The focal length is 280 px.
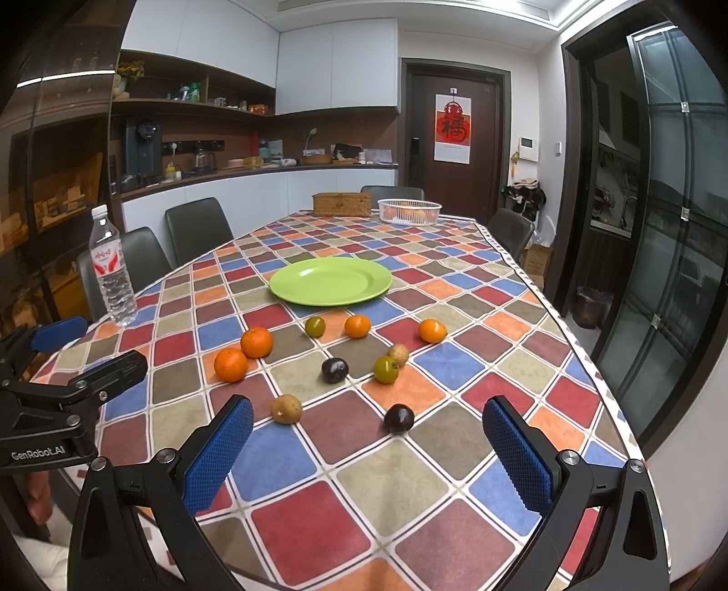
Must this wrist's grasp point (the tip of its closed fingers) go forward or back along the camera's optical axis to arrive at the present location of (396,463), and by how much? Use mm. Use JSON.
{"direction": "forward", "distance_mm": 78}

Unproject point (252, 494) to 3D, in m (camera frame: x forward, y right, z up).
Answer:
(0.171, -0.090, -0.141)

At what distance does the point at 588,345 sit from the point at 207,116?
10.431ft

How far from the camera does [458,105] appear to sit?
194.3 centimetres

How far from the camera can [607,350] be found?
3.667ft

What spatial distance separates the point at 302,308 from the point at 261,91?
91.83 inches

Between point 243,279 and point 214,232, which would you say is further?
point 214,232

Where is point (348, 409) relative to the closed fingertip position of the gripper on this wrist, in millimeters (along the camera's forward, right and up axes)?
(130, -20, -57)

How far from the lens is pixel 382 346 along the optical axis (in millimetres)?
350

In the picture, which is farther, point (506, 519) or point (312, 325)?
point (312, 325)

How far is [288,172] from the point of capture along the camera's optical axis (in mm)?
2050

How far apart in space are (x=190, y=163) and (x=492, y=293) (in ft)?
6.472

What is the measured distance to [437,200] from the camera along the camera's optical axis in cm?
243.0

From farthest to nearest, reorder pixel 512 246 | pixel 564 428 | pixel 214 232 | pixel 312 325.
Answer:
pixel 214 232, pixel 512 246, pixel 312 325, pixel 564 428

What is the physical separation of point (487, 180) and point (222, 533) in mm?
2801

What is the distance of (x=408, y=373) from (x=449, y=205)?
2.488 meters

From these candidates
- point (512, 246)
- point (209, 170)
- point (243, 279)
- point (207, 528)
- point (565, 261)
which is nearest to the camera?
point (207, 528)

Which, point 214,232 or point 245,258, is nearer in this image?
point 245,258

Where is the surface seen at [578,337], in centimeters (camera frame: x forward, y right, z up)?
(162.2, 153.5, -17.7)

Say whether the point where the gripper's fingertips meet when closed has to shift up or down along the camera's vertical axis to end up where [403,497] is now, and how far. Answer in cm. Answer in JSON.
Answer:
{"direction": "down", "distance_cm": 10.4}

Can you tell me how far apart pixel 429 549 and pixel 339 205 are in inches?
47.18

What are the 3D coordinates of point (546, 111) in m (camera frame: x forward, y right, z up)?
(1.511, 1.473, 1.676)

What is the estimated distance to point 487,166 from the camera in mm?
2176

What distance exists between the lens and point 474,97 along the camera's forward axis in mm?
1870

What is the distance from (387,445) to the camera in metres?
0.223

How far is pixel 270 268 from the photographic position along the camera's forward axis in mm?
596

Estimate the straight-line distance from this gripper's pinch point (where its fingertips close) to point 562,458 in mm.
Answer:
89
